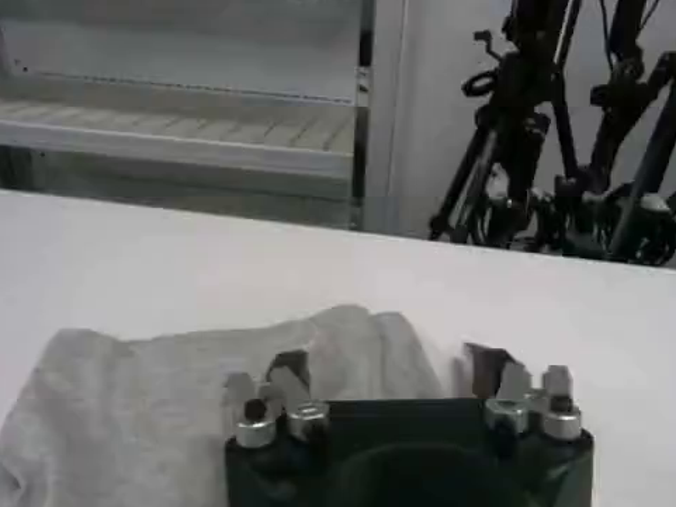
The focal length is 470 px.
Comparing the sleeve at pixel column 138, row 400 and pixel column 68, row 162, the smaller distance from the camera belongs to the sleeve at pixel column 138, row 400.
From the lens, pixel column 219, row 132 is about 0.825 metres away.
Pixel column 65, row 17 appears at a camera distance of 1.097 metres.
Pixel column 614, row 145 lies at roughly 0.735 metres from the camera.
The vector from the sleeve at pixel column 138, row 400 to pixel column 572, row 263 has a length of 0.284 metres.
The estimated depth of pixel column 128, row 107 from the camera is 0.950 metres.
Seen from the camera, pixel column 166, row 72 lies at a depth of 1.110 metres.
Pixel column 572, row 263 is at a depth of 0.320 metres.
